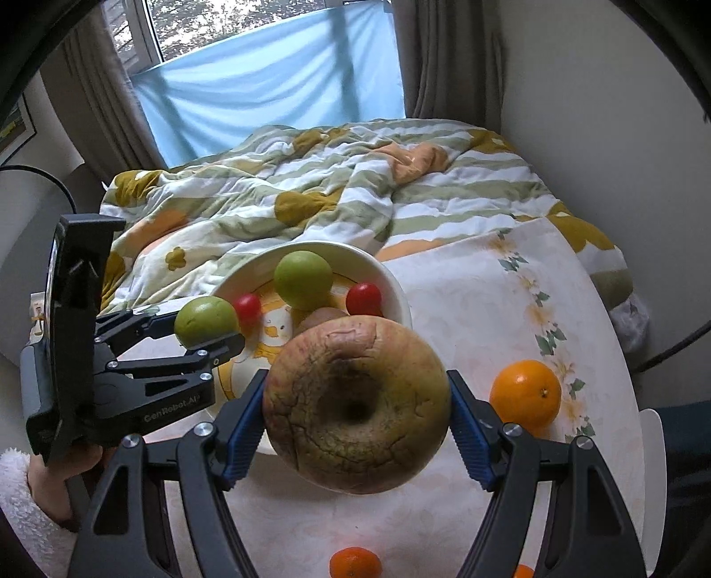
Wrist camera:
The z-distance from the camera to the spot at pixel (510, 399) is 6.2 in.
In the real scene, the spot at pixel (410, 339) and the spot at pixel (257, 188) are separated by 29.4 in, point to point.
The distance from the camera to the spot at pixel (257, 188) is 27.1 in.
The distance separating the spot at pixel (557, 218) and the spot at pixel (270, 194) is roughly 26.6 in.
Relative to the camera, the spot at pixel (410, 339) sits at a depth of 3.7 in.
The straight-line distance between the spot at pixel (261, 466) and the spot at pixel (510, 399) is 7.7 in.
